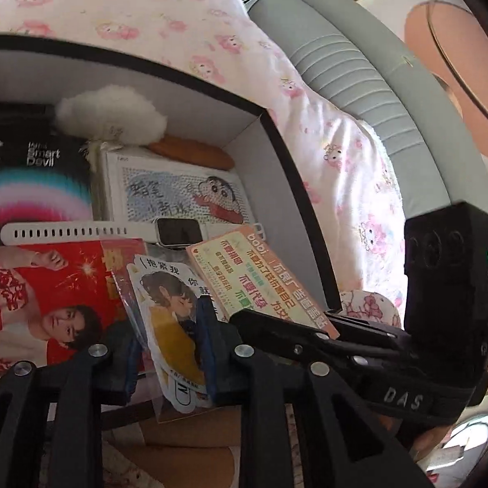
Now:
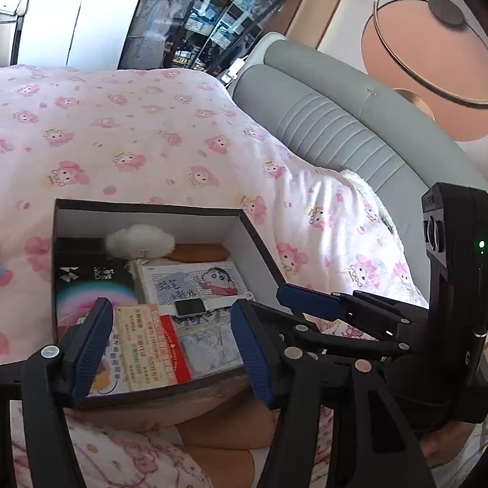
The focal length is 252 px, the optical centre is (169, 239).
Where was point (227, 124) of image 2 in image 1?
[242, 29]
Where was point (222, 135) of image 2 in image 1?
[235, 36]
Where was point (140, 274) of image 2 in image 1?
[103, 166]
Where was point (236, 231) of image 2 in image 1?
[250, 136]
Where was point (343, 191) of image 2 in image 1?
[362, 138]
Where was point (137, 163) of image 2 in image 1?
[127, 34]
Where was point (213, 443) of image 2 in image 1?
[187, 440]
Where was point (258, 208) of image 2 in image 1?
hidden
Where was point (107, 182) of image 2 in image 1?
hidden
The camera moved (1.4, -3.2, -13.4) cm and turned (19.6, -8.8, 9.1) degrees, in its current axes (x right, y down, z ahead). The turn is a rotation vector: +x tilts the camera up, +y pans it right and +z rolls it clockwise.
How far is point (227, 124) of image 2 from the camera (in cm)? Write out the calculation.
Same point in image 1: (242, 29)
Lens distortion: too large to triangulate
Depth ≈ 76.7 cm
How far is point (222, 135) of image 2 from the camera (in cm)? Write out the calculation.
Same point in image 1: (235, 36)
Lens distortion: too large to triangulate
Depth ≈ 70.5 cm
